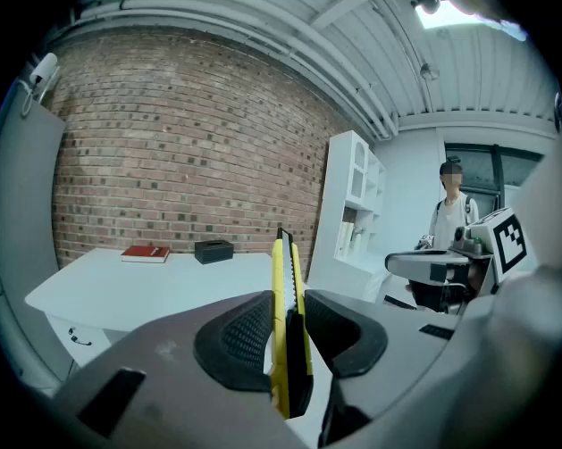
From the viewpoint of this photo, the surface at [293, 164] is 108 cm away.
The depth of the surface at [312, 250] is 135 cm.
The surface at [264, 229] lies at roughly 103 cm from the camera.
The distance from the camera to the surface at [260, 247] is 103 cm.
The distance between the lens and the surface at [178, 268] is 55 cm.
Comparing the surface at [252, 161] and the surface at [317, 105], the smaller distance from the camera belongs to the surface at [252, 161].
